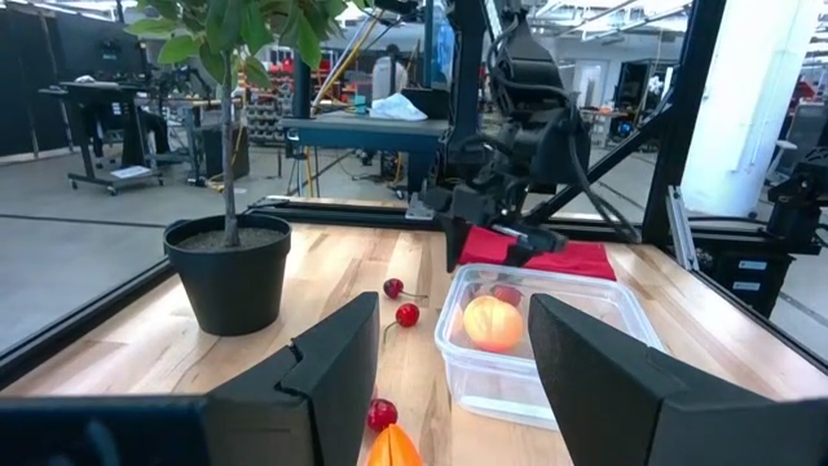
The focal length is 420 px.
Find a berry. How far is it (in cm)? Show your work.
Position in the image: (381, 409)
Edge pixels: (376, 432), (387, 400)
Span in pixels = sqrt((387 - 376)**2 + (432 - 400)**2) = 34 px
Real span ~ 2.4 cm
Distance = focal length * real span / span in pixels = 420 * 2.4 / 34 = 29.6 cm
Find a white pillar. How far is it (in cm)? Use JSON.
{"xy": [769, 26], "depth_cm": 272.6}
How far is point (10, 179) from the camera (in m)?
3.658
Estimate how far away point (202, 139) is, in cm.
354.3
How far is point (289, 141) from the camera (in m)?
1.100
